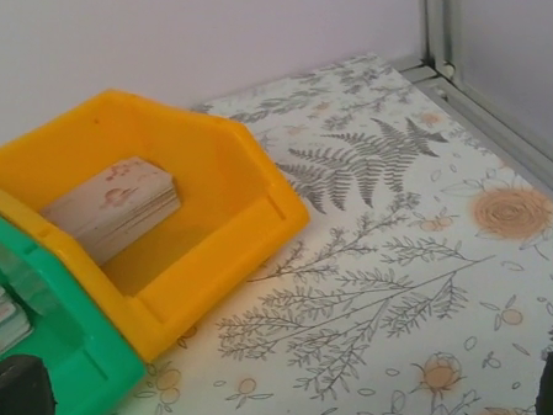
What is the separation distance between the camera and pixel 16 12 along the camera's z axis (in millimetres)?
432

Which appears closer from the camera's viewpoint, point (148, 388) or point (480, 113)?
point (148, 388)

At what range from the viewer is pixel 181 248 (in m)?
0.35

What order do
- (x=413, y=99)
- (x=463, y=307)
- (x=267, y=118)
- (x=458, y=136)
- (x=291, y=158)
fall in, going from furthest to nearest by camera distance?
(x=267, y=118), (x=413, y=99), (x=291, y=158), (x=458, y=136), (x=463, y=307)

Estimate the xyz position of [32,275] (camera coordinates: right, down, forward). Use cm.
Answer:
(-11.1, 3.1, 24.3)

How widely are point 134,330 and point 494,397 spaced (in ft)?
0.52

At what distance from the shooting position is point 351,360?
9.99 inches

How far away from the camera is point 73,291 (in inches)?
9.27

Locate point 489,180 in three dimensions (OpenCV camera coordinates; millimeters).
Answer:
(136, -17, 333)

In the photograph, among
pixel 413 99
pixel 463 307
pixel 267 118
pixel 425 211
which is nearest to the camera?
pixel 463 307

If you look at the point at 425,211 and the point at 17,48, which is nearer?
the point at 425,211

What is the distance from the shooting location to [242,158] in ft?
0.98

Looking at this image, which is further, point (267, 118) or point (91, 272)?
point (267, 118)

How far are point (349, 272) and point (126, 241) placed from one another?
15.2cm

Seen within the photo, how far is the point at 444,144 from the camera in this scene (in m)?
0.37

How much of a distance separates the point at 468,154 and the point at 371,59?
0.19m

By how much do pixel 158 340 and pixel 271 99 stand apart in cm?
29.5

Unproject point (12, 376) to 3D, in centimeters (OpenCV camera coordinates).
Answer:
(-4.4, 2.8, 8.9)

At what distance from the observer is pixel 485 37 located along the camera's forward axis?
0.45m

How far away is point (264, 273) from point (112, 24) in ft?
0.91

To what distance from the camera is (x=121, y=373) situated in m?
0.24

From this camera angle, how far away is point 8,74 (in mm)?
458

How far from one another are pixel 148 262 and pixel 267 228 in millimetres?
98
